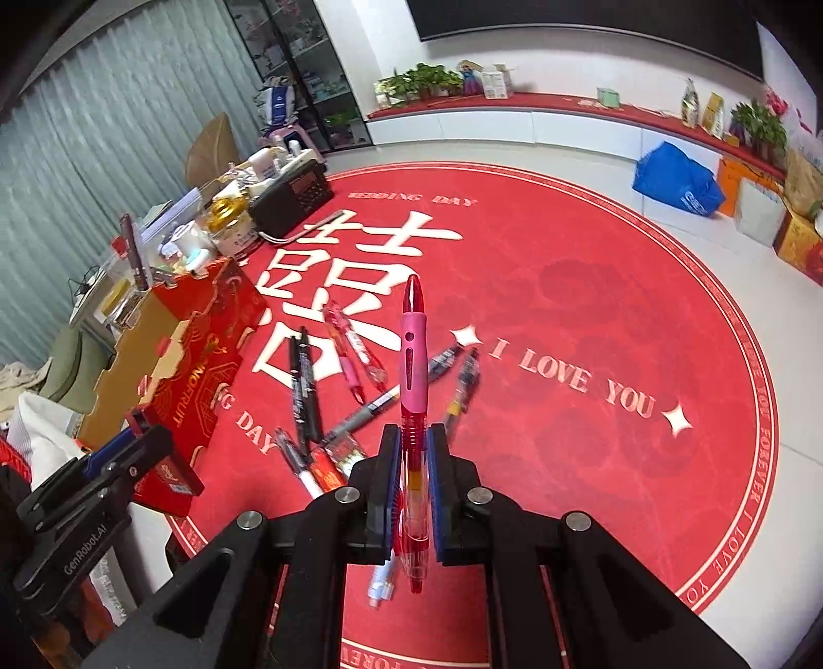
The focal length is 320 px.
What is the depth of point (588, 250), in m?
0.294
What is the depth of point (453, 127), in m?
1.441
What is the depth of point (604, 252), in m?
0.286
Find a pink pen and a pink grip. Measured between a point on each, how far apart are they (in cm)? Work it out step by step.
Pink pen: pixel (412, 523), depth ≈ 10.8 cm
Pink grip: pixel (412, 323), depth ≈ 12.3 cm
Offset across the image ≈ 7.6 cm
Depth offset = 12.3 - 10.8 = 1.5 cm
Total distance = √(offset across the image² + depth offset²) = √(7.6² + 1.5²) = 7.7 cm
